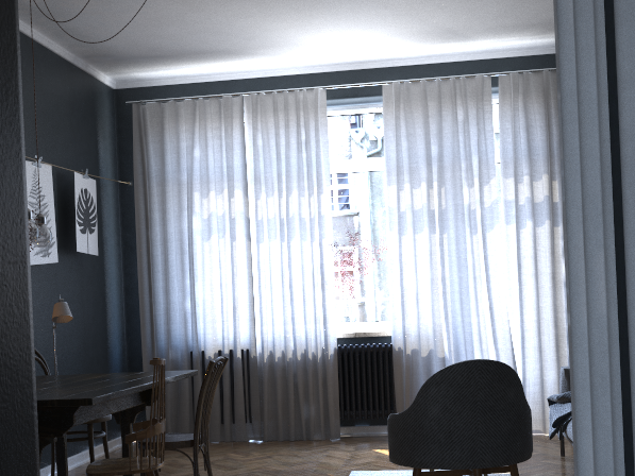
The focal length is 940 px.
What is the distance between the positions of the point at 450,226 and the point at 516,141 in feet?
2.66

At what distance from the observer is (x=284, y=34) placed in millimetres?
6826

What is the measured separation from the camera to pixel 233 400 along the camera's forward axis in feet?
24.6

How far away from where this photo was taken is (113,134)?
789 cm

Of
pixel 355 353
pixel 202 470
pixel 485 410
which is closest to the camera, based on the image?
pixel 485 410

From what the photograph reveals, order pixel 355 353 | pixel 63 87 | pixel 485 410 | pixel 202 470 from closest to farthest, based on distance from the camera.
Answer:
1. pixel 485 410
2. pixel 202 470
3. pixel 63 87
4. pixel 355 353

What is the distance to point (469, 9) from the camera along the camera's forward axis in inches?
253

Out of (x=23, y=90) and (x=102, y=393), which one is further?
(x=23, y=90)

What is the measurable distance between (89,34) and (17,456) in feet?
16.7

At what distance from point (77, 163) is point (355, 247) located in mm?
2227

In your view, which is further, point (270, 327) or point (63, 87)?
point (270, 327)

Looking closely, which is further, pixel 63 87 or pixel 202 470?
pixel 63 87

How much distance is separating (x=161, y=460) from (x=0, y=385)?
2409 millimetres

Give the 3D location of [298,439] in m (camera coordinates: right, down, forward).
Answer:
(-0.15, 1.60, 7.40)

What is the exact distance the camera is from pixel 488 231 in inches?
285

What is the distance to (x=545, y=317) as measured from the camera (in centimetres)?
714

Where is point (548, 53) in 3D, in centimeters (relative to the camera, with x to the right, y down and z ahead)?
(180, -143, 748)

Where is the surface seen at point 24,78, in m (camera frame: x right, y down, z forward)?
(-1.93, -1.05, 6.31)

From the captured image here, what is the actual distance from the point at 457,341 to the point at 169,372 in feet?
9.02

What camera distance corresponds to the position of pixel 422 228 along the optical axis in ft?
24.1

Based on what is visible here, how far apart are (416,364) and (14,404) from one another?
18.2 feet

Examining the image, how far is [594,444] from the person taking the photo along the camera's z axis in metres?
0.79

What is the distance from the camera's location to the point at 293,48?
23.6ft
